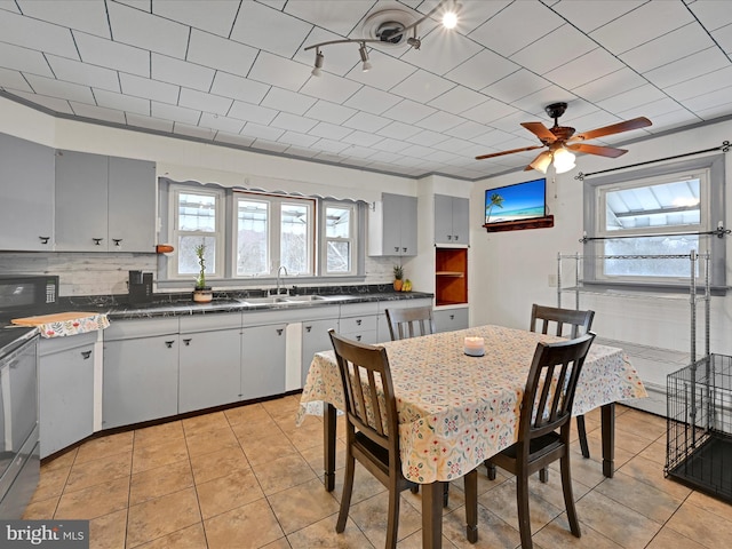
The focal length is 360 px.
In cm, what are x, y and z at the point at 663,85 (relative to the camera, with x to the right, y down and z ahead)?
(194, -123, 237)

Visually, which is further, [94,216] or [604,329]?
[604,329]

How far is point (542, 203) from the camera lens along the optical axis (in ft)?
13.5

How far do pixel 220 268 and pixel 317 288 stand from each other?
1.12 m

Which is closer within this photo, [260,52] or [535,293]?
[260,52]

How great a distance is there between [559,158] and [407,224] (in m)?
2.44

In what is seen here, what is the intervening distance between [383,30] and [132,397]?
304 cm

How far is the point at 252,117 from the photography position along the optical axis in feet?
9.57

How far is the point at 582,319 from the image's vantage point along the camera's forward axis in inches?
98.3

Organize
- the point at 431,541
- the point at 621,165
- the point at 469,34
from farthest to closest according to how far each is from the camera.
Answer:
the point at 621,165
the point at 469,34
the point at 431,541

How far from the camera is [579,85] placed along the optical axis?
237cm

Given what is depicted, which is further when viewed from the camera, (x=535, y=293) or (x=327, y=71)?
(x=535, y=293)

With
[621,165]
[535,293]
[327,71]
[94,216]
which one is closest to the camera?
[327,71]

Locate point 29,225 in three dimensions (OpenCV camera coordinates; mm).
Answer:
(-2383, -344, 2574)

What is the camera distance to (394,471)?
1485 millimetres

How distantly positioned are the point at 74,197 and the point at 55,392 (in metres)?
1.46

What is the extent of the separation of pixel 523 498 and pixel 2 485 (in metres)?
2.28

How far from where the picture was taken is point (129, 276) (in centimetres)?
323

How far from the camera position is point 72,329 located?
2410mm

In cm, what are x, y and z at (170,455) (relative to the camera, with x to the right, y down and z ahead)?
(-133, 124, 249)

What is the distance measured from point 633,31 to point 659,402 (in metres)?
2.91

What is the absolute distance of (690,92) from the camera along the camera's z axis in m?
2.46

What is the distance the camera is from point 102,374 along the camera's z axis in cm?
271
